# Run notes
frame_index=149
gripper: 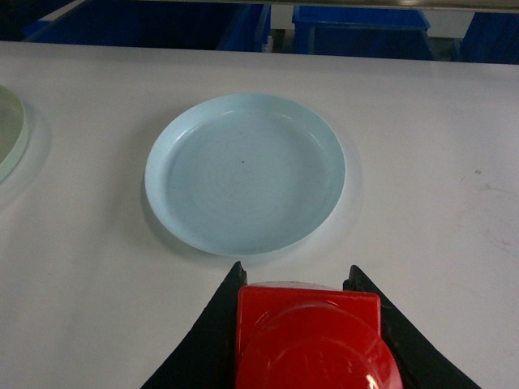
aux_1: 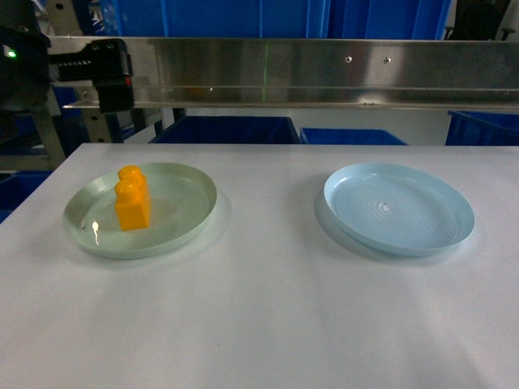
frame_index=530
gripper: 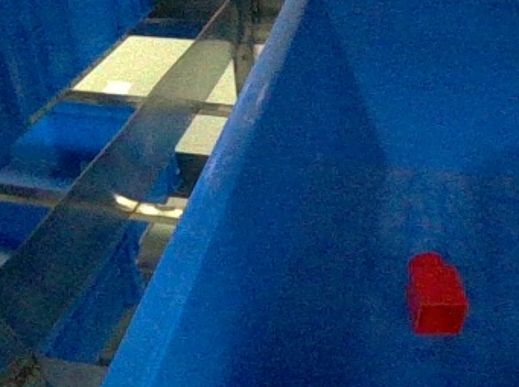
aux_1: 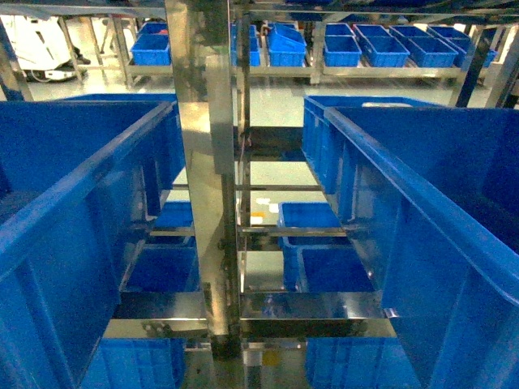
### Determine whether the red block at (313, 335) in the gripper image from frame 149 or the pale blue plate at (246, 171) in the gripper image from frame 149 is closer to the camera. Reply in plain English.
The red block, by the look of it.

